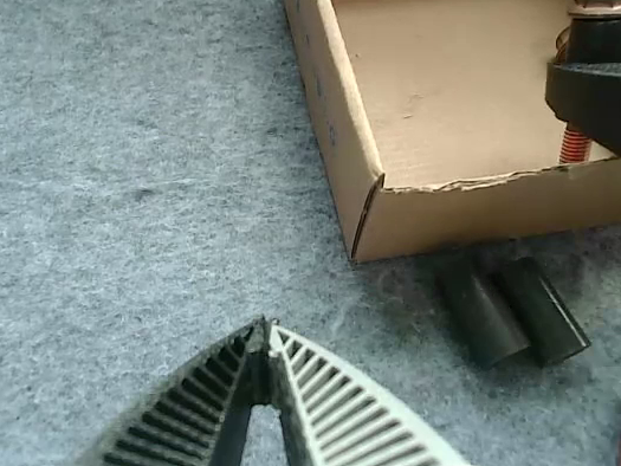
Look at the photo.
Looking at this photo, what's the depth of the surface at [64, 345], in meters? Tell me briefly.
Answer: The surface at [64, 345] lies at roughly 0.18 m from the camera.
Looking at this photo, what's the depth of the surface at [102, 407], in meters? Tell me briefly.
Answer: The surface at [102, 407] lies at roughly 0.17 m from the camera.
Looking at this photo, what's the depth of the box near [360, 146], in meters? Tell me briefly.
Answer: The box near [360, 146] lies at roughly 0.16 m from the camera.
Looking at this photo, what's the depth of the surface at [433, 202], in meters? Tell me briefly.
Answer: The surface at [433, 202] lies at roughly 0.16 m from the camera.
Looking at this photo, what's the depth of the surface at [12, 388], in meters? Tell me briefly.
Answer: The surface at [12, 388] lies at roughly 0.17 m from the camera.
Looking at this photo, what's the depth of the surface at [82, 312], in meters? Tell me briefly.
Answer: The surface at [82, 312] lies at roughly 0.18 m from the camera.
